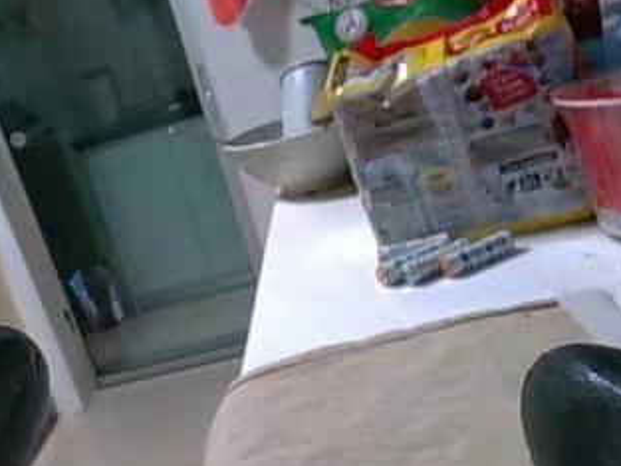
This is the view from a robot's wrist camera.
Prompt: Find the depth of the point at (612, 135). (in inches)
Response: 17 in

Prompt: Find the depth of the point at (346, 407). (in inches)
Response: 14 in

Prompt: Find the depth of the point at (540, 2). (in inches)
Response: 19 in

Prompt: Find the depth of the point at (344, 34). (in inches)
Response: 24 in

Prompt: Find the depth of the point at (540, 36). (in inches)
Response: 19 in

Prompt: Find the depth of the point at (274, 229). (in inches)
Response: 27 in

